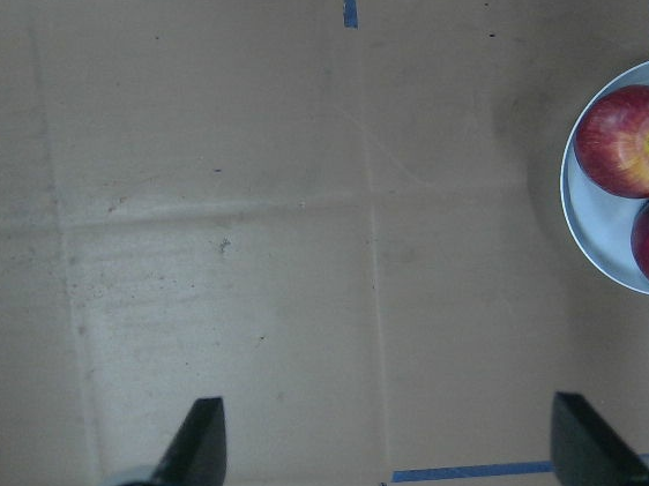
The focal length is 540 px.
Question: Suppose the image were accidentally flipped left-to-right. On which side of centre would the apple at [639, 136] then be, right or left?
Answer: Left

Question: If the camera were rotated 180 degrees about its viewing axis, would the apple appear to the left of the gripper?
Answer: Yes

